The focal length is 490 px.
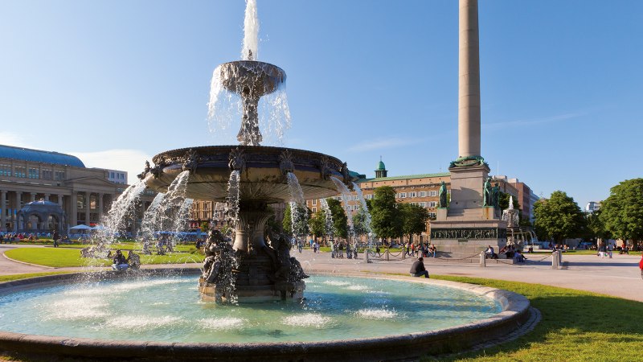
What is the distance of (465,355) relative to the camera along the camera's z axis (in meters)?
7.21

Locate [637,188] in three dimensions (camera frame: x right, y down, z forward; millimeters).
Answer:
(46221, 1116, 70938)

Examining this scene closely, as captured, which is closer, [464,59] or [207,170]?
[207,170]

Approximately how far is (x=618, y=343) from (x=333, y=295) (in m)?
7.50

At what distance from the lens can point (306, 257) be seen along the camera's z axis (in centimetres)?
4694

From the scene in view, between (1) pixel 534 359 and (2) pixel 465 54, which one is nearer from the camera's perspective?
(1) pixel 534 359

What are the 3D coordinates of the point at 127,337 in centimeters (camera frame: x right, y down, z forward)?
(-320, 258, 800)

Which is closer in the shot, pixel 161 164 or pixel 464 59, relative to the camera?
pixel 161 164

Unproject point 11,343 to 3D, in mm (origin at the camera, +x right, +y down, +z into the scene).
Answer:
(-4381, 2290, 6863)

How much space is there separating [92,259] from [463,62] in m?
29.9

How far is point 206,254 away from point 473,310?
22.6ft

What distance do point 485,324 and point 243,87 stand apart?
347 inches

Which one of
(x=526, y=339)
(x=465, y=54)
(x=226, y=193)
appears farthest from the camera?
(x=465, y=54)

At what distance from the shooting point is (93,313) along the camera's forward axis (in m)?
10.4

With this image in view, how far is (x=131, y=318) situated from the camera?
384 inches

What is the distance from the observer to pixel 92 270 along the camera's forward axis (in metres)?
22.0

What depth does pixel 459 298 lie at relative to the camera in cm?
1339

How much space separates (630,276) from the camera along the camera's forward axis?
2522cm

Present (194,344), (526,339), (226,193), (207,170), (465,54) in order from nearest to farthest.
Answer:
(194,344)
(526,339)
(207,170)
(226,193)
(465,54)

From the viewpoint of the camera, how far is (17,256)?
34594mm

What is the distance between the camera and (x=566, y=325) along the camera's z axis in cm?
980

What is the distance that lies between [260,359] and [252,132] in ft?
27.6

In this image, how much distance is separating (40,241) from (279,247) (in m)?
68.3
